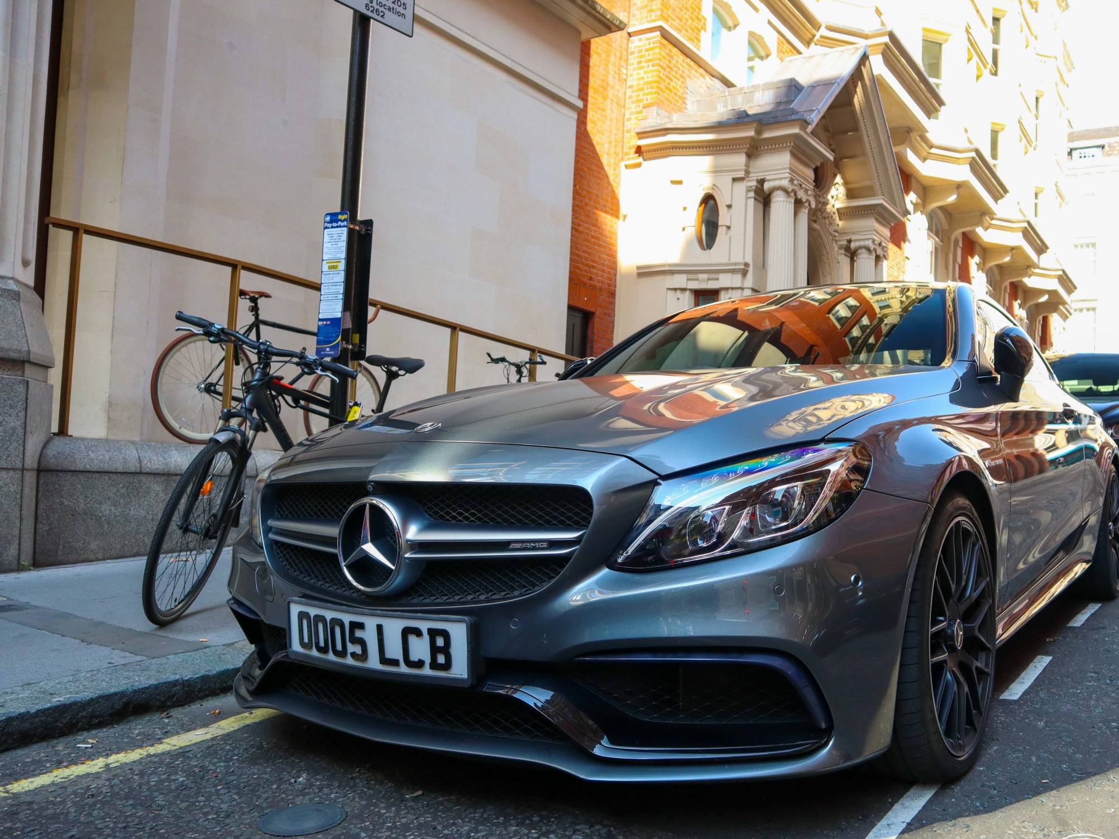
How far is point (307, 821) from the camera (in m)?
2.369
